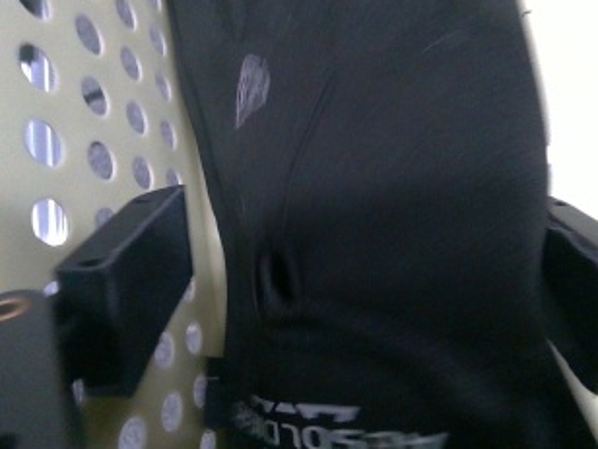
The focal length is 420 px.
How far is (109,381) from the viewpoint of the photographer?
72 mm

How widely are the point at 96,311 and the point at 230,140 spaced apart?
7.7 cm

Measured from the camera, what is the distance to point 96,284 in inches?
2.60

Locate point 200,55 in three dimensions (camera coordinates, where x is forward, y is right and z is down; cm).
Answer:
(13.2, -3.1, -5.3)

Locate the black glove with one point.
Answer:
(393, 214)

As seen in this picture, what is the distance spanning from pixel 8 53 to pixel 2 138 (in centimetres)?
1.8

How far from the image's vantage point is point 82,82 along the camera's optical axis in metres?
0.100

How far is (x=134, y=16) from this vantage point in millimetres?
108

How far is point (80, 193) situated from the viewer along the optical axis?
82mm

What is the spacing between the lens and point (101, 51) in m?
0.096

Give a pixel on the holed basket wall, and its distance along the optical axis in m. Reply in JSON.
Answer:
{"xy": [90, 115], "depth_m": 0.100}

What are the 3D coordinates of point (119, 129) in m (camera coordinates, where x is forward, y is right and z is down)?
(0.095, -0.040, -0.021)

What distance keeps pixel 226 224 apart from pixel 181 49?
0.056 m

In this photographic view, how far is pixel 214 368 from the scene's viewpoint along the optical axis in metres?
0.109

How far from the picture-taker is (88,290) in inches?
2.61
